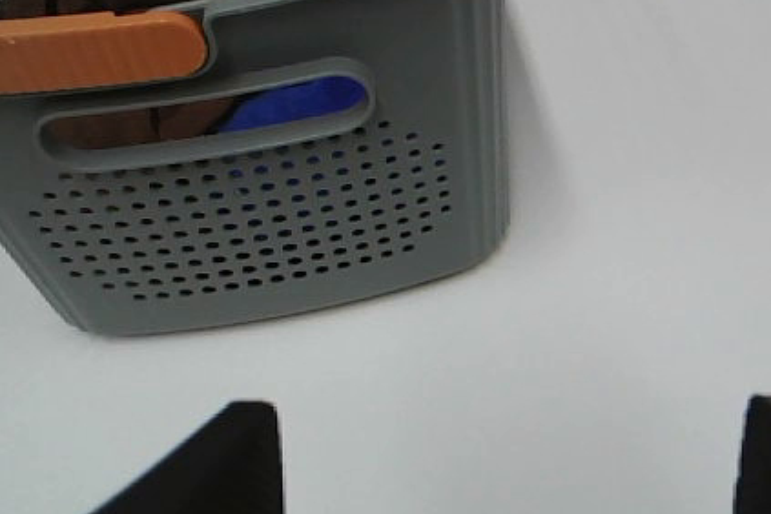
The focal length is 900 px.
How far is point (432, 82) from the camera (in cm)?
34.9
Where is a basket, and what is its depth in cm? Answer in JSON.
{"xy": [378, 197], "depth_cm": 39.0}
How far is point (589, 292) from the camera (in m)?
0.45
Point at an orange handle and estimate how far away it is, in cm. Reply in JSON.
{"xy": [39, 55], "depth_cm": 29.1}
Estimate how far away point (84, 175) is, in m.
0.35
